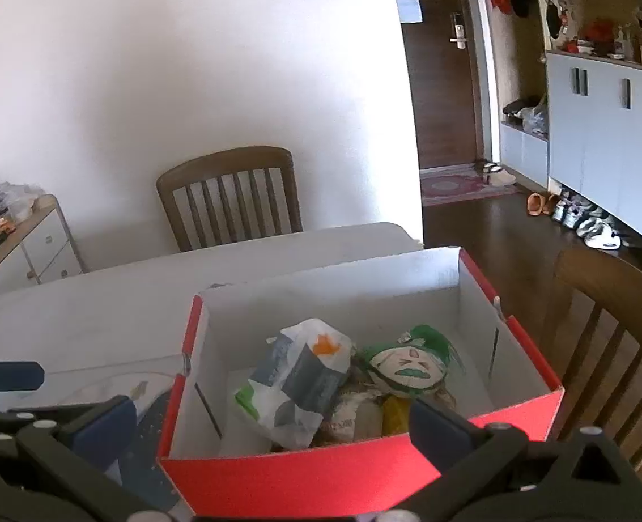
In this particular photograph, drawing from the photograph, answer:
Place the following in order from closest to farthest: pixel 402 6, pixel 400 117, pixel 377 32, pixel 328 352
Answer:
pixel 328 352, pixel 377 32, pixel 400 117, pixel 402 6

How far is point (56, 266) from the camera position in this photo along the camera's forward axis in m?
1.232

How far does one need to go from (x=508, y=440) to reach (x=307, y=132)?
1376 mm

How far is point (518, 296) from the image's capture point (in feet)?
5.777

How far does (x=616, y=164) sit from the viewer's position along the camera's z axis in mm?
1753

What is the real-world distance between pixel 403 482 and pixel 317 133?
1.254 metres

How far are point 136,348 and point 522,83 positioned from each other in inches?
125.21

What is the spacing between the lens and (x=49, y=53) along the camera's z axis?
107.6 centimetres

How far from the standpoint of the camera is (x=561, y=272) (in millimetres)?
589

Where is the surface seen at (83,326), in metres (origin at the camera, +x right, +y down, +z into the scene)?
(-0.382, 0.101, 0.600)

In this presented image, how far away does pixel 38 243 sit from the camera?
1.144m

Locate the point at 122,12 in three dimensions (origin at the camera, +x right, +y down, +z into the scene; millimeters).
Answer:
(-601, -819, 1076)

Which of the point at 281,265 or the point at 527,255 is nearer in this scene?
the point at 281,265

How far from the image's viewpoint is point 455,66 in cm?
280.9

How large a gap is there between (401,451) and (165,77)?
1316mm

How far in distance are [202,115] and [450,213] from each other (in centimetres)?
173.3

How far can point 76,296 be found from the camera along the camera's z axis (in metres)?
0.691

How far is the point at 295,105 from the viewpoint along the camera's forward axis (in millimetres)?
1323

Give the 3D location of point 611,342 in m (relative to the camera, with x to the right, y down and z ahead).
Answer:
(0.441, 0.107, 0.516)

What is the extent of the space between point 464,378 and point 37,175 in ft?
4.965

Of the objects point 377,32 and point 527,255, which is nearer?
point 377,32

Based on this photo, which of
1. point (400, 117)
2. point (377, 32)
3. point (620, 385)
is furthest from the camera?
point (400, 117)

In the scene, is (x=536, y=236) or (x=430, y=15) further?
(x=430, y=15)
